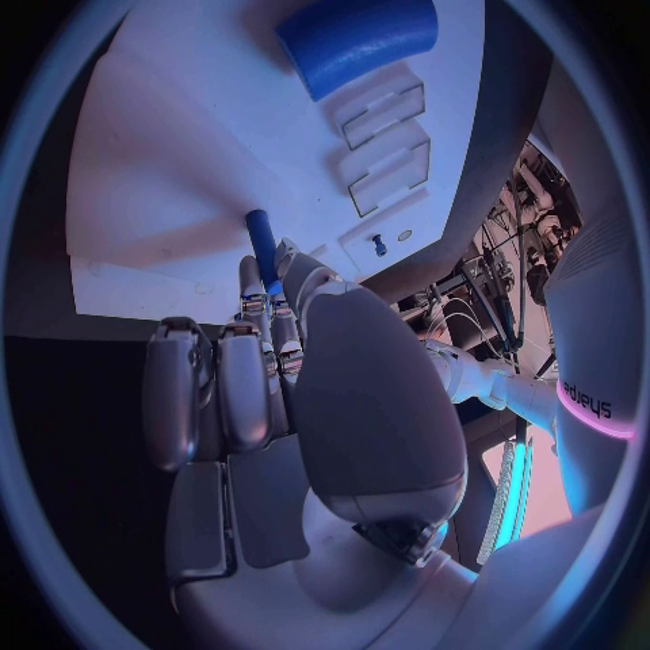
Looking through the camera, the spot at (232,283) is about 0.20 metres away.
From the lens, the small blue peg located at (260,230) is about 0.12 metres away.
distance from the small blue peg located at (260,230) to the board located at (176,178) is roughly 0.06 metres
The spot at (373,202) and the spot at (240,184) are 0.10 metres apart.
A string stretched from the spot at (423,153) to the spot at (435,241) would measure 0.24 metres.
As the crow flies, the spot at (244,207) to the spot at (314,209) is 0.06 metres.
